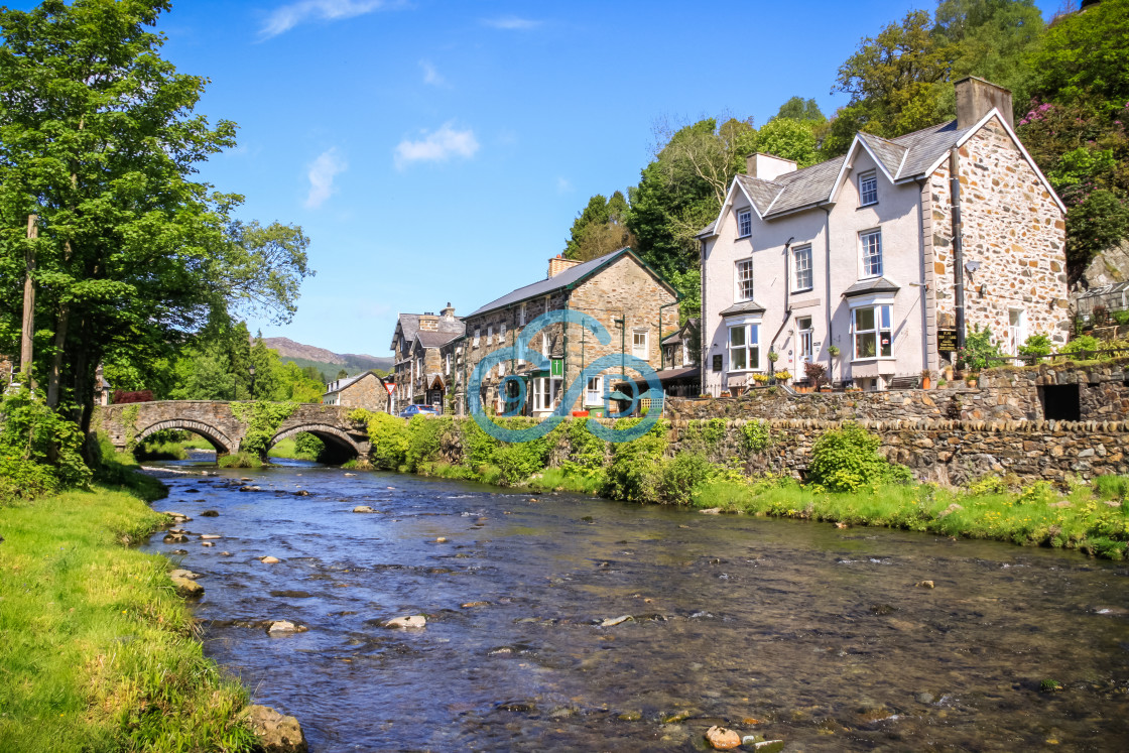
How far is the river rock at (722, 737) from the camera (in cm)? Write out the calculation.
Endpoints: (705, 734), (740, 743)
Real span ≈ 30.8 cm
Span in the image = √((740 − 705)² + (743 − 734)²) = 36 px
Focal length ≈ 750 px
Distance = focal length × real span ÷ span in the image = 750 × 30.8 ÷ 36 = 641.7 cm
